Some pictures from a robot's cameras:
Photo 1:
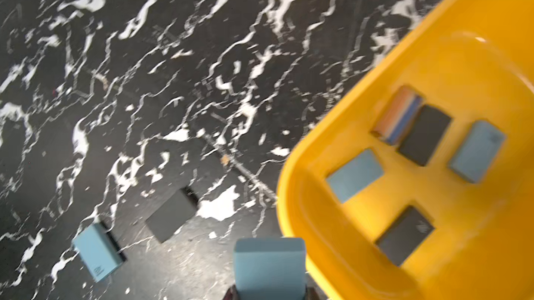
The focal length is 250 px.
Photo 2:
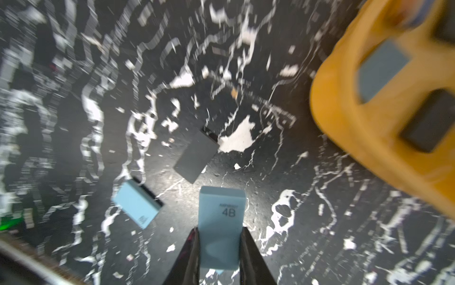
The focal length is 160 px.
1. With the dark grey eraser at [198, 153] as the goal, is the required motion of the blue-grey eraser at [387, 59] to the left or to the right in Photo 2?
left
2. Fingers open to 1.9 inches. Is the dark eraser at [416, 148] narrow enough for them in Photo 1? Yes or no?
Yes.
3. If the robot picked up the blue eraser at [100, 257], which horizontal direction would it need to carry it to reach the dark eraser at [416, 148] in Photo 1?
right
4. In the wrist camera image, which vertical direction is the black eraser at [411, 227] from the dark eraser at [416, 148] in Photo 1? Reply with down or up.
down
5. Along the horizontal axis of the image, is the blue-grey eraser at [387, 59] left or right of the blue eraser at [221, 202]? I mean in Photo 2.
right
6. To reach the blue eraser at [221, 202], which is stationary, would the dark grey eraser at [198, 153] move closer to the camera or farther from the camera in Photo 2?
closer
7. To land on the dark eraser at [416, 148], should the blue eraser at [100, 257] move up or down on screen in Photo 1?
up
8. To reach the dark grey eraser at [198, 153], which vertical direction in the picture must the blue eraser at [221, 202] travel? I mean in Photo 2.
up
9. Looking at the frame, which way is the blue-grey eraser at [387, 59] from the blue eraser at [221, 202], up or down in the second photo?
up
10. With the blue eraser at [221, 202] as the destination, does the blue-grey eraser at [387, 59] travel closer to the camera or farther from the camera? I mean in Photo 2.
closer
